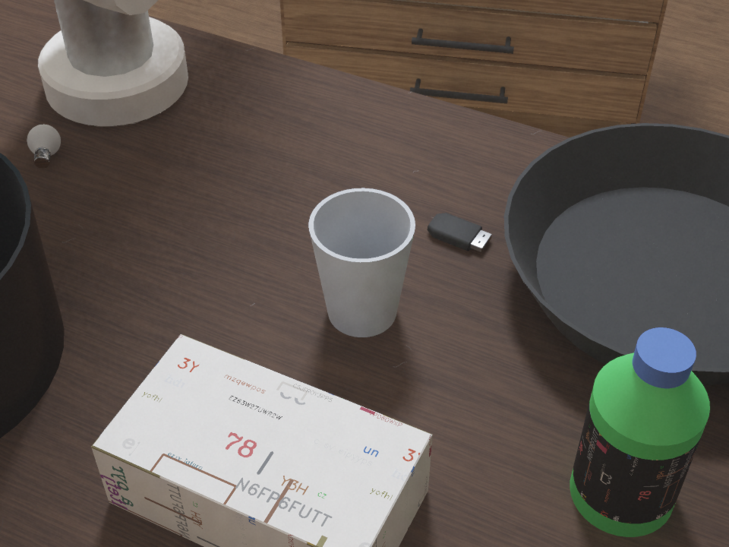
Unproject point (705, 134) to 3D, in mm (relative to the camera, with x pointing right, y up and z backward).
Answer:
(257, 104, -818)

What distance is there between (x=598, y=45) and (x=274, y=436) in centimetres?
123.5

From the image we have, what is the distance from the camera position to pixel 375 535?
0.567 metres

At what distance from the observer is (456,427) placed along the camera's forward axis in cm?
68.7

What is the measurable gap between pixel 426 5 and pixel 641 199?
0.941 metres

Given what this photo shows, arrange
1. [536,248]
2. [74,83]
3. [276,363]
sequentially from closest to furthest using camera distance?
[276,363], [536,248], [74,83]

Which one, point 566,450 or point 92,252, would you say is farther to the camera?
point 92,252

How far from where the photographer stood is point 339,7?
5.621 feet

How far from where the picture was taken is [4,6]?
1016mm

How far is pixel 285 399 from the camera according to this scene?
62.8 centimetres

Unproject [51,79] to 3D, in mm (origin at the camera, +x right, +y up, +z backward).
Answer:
(-254, 157, -881)

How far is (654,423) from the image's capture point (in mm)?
564

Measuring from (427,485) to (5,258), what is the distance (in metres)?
0.351

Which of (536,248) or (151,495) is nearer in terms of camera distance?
(151,495)

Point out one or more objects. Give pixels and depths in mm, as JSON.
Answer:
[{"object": "plug", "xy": [459, 232], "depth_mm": 795}, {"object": "bulb", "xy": [43, 143], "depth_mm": 848}]

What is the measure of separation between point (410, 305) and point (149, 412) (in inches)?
8.44

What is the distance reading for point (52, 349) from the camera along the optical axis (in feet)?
2.311

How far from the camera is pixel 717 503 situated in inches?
25.55
